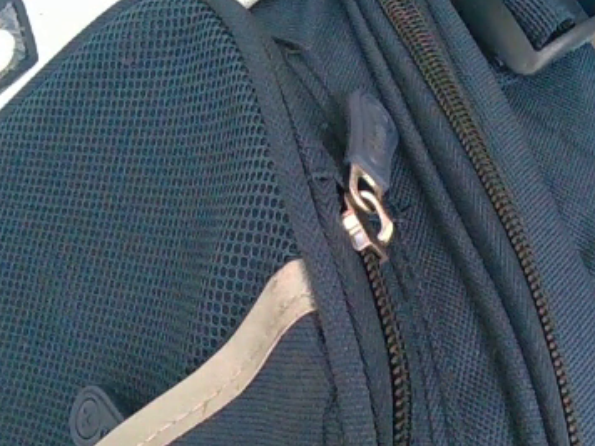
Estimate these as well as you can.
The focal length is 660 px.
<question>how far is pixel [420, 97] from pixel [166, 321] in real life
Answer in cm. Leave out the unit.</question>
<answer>7.0</answer>
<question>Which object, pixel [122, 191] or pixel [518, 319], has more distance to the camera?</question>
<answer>pixel [122, 191]</answer>
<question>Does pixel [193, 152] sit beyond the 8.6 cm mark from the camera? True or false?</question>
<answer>True.</answer>
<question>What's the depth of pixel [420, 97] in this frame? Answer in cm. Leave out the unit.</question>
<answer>13.5</answer>
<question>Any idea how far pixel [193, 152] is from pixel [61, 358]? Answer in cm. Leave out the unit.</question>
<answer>5.8</answer>
